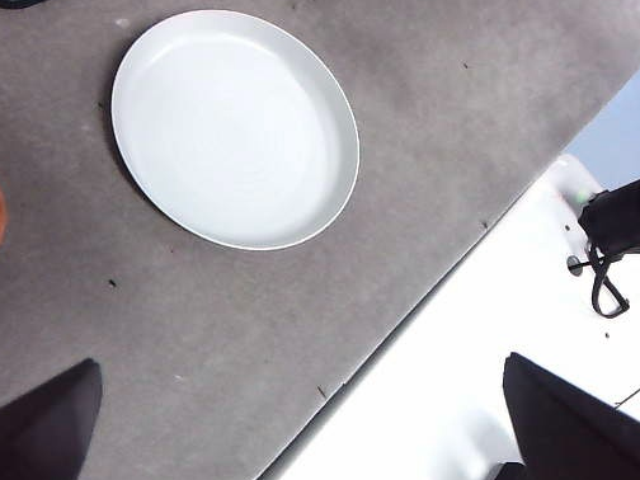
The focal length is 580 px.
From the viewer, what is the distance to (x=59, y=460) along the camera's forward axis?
104 mm

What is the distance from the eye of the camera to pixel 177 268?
0.380 m

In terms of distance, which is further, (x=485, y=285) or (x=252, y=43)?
(x=485, y=285)

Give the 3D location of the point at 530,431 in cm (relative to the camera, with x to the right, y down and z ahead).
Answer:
(3.9, 3.6, 11.0)

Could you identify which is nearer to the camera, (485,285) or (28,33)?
(28,33)

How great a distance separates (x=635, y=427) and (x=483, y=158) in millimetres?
473

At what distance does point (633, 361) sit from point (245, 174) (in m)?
0.404

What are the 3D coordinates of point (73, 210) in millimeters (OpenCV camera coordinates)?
(-156, -19, 360)

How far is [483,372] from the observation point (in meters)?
0.469

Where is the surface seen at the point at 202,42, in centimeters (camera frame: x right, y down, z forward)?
(-8.8, -14.9, 43.1)

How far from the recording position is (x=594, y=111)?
63.8 centimetres

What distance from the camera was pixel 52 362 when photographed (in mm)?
332

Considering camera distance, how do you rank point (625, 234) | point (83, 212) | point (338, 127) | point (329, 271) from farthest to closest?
point (625, 234), point (338, 127), point (329, 271), point (83, 212)

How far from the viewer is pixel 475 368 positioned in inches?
18.39

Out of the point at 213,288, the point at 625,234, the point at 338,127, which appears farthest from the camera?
the point at 625,234

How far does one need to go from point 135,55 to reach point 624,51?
1.918ft

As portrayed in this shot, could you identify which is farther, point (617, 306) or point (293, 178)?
point (617, 306)

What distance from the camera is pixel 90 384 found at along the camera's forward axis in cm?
11.7

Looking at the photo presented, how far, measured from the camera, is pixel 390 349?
437mm

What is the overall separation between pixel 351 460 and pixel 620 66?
1.843 feet

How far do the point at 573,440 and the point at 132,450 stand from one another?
0.300 metres

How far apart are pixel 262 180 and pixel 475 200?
0.206 metres

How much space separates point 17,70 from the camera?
36.8 centimetres
